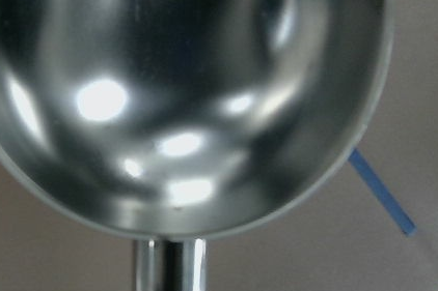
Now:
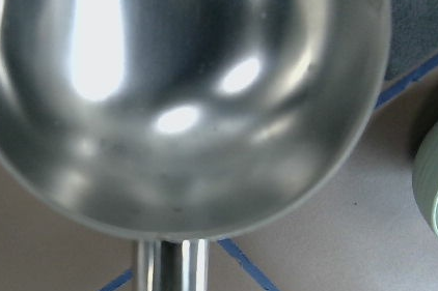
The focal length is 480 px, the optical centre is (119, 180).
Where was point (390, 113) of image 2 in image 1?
out of view
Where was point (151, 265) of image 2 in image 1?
moved
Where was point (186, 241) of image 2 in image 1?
moved
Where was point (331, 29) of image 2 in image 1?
moved
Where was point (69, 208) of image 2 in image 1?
moved
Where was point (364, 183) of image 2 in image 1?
out of view
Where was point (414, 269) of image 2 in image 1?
out of view
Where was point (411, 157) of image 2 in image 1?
out of view
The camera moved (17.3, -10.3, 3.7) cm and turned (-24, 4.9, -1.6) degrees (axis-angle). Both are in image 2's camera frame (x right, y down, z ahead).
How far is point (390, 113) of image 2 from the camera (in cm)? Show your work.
Match in image 1: out of view, so can't triangulate
Estimated depth ≈ 34.9 cm
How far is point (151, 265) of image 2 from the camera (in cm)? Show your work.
Match in image 1: it moved, so can't triangulate
Estimated depth ≈ 11.5 cm
